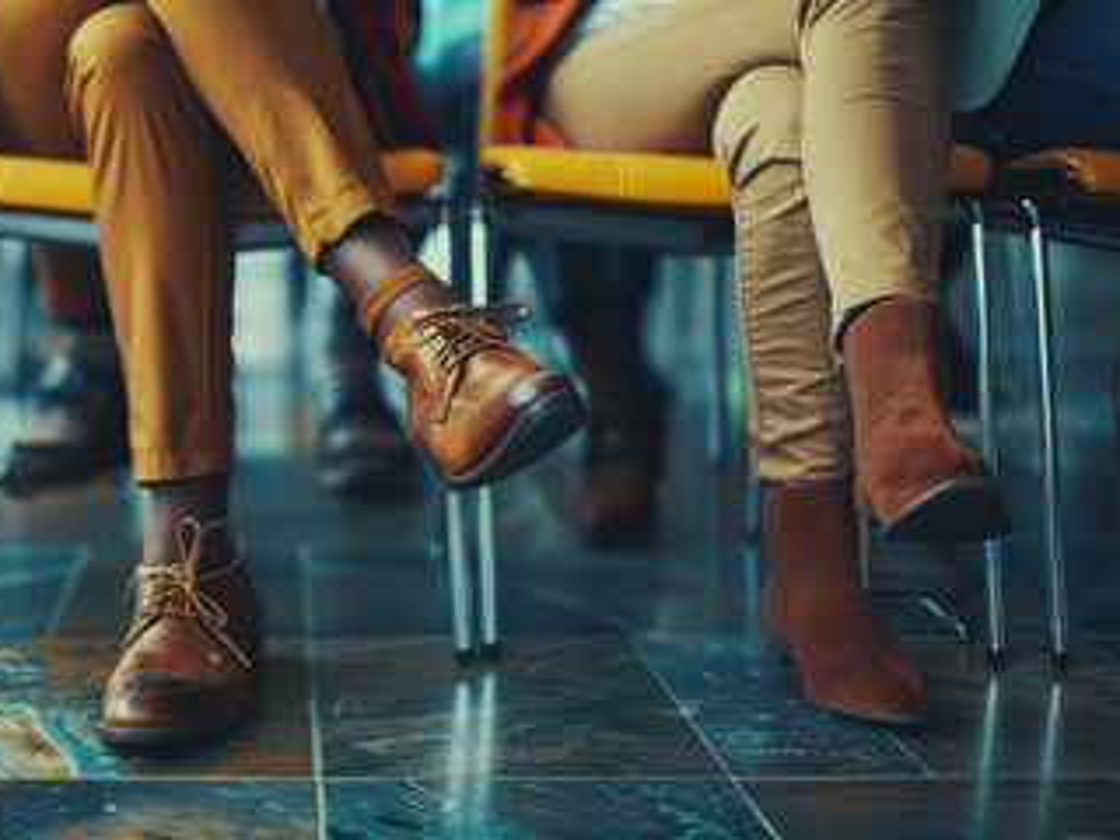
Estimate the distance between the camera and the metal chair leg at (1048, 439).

From the lens, the metal chair leg at (1048, 439) is about 1.83 m away.

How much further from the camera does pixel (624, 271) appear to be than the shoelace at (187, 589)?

The distance from the camera to pixel (624, 271) exceeds that to the shoelace at (187, 589) by 0.61 m.

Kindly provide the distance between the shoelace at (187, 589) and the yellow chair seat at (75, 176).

distance from the shoelace at (187, 589) to the yellow chair seat at (75, 176) is roughly 0.36 m

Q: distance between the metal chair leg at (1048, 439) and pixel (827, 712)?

The metal chair leg at (1048, 439) and pixel (827, 712) are 0.32 m apart.

